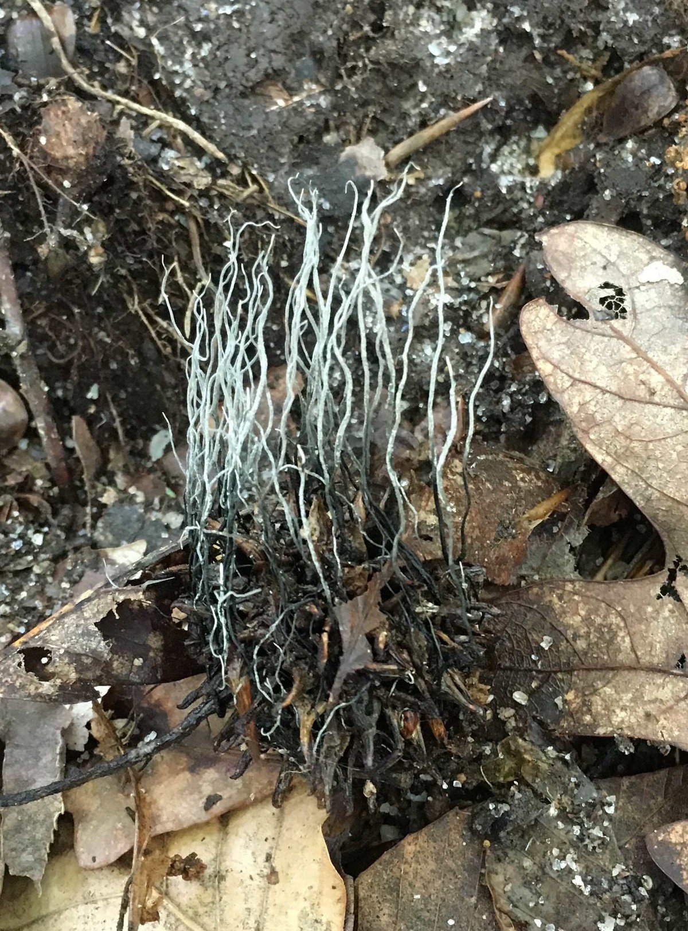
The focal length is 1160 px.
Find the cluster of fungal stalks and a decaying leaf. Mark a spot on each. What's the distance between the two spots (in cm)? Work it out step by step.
Cluster of fungal stalks: pixel (316, 500), depth ~ 20.2 cm
Decaying leaf: pixel (165, 784), depth ~ 22.0 cm
Difference across the image ~ 6.2 cm
Depth difference = 22.0 - 20.2 = 1.8 cm
Straight-line distance = sqrt(difference across the image**2 + depth difference**2) = sqrt(6.2**2 + 1.8**2) = 6.5 cm
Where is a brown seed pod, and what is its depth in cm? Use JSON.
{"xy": [68, 139], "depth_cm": 23.1}
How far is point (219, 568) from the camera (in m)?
0.20
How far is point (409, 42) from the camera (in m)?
0.23
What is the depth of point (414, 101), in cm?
23.4
